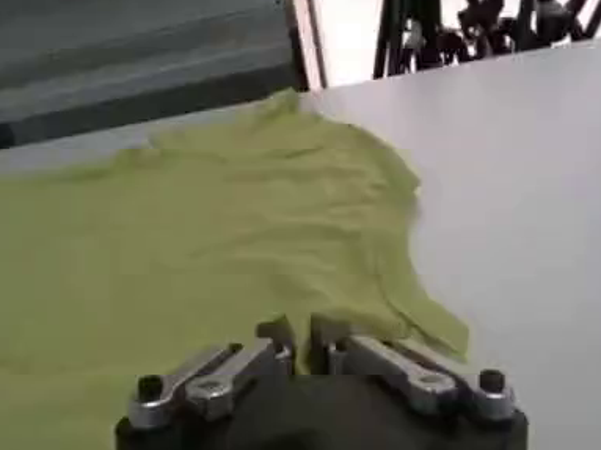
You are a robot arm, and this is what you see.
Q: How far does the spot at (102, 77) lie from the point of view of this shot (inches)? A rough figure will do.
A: 42 inches
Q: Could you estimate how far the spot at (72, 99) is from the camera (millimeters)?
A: 1046 millimeters
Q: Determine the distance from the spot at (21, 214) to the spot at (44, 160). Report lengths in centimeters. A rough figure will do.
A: 12 centimeters
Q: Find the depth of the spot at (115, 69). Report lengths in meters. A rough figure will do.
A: 1.10 meters
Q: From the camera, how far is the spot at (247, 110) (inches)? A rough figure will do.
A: 21 inches
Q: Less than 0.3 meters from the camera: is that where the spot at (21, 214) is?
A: no
